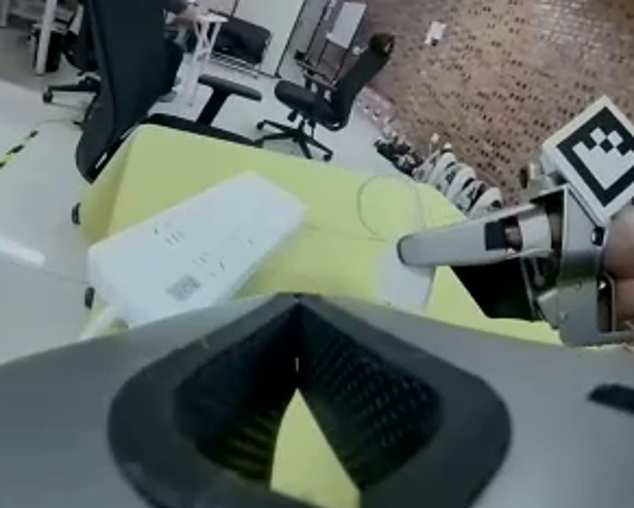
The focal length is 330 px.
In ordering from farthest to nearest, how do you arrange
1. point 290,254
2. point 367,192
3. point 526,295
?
point 367,192 → point 290,254 → point 526,295

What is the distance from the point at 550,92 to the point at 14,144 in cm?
366.7

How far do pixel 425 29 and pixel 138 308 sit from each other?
15.435 feet

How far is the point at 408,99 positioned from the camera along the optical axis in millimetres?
3838

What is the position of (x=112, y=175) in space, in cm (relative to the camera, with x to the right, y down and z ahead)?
(-29.5, -9.6, 41.6)

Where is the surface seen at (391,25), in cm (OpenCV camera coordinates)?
(124.3, -345.0, 420.0)

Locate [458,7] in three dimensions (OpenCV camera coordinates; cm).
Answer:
(179.7, -278.3, 301.5)

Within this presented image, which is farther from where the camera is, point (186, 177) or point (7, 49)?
point (7, 49)

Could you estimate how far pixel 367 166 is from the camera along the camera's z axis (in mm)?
2883

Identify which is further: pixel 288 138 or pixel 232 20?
pixel 232 20

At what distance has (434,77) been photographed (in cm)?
341.5

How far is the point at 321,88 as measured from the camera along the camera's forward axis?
204.1 centimetres

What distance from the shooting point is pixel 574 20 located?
1.904 m

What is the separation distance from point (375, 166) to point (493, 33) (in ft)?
6.264

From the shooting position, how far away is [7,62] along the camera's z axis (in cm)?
148.1

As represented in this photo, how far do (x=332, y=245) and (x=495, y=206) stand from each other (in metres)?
2.641

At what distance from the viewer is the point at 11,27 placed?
1825 millimetres

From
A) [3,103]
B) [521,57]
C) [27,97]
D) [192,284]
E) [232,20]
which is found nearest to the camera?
[192,284]

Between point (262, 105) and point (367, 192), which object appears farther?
point (262, 105)

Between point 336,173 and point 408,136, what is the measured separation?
3.665 m

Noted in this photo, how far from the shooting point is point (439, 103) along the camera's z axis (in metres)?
3.360

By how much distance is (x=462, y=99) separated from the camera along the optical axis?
3.061 m

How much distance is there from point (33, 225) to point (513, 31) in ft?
12.708
